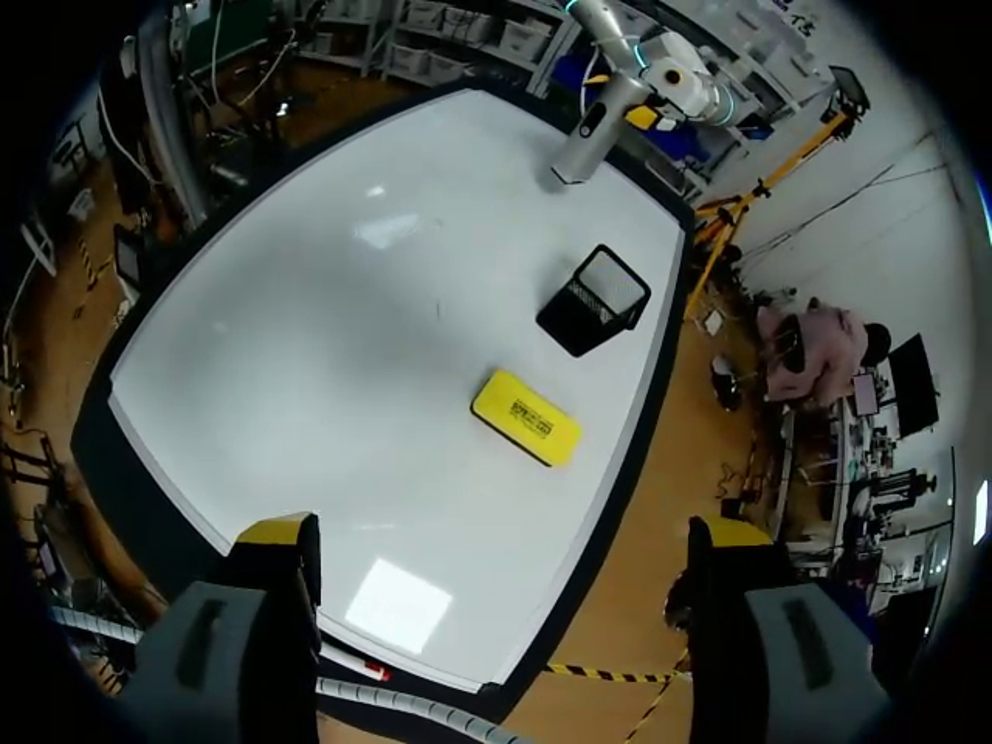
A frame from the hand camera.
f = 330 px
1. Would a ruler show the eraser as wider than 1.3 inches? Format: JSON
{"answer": true}
